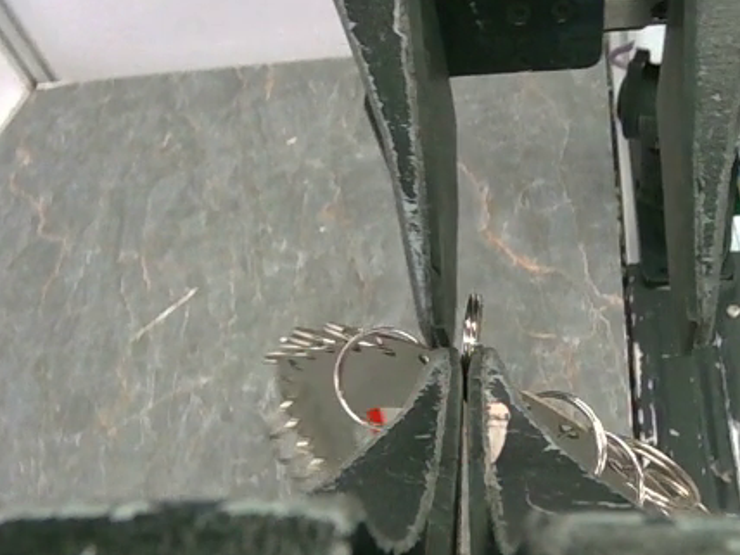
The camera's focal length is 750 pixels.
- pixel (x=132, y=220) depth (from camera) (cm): 77.0
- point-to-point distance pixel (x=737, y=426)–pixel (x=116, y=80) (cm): 80.9
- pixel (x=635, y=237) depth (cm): 59.8
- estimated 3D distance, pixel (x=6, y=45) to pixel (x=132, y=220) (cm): 37.9
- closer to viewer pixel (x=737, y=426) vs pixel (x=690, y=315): pixel (x=690, y=315)
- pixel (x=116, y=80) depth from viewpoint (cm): 95.7
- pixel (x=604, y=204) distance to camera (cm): 62.9
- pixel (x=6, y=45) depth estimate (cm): 98.3
